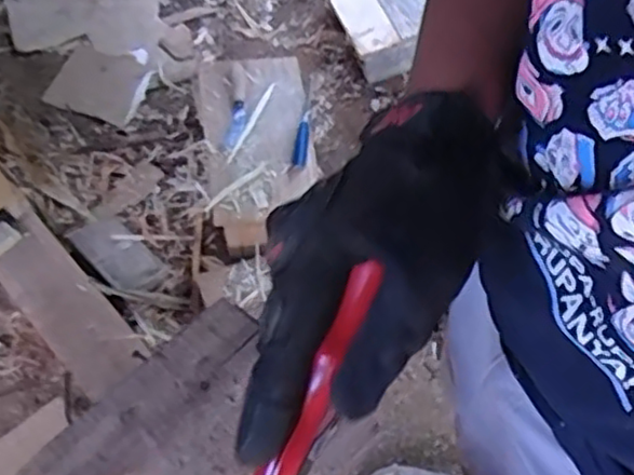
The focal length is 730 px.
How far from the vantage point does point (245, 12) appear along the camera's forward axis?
1.642 m

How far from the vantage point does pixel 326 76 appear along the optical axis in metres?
1.547

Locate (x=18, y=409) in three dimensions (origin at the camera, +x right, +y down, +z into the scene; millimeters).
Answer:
(-493, 285, 1208)

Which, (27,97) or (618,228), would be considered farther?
(27,97)

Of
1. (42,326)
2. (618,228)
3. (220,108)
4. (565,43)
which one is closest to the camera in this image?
(618,228)

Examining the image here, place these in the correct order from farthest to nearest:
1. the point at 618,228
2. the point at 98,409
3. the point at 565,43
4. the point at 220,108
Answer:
the point at 220,108
the point at 98,409
the point at 565,43
the point at 618,228

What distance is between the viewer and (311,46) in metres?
1.592

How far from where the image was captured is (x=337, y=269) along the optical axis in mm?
315

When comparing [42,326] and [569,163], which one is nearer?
[569,163]

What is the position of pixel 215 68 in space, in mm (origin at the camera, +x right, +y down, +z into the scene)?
(-194, -323, 1393)

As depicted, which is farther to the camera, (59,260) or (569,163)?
(59,260)

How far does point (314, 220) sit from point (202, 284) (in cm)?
97.6

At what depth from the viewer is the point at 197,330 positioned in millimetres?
542

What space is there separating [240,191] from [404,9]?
0.547 metres

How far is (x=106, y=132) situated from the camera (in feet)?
4.884

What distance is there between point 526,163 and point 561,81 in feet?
0.211

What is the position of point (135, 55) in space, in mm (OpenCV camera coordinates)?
(-394, -395, 1582)

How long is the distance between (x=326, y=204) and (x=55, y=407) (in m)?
0.995

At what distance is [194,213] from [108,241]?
0.547 ft

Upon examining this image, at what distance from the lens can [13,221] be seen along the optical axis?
129.4 centimetres

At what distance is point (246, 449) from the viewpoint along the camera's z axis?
0.313 m

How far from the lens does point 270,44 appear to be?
1604 mm

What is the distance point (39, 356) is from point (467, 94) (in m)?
1.088
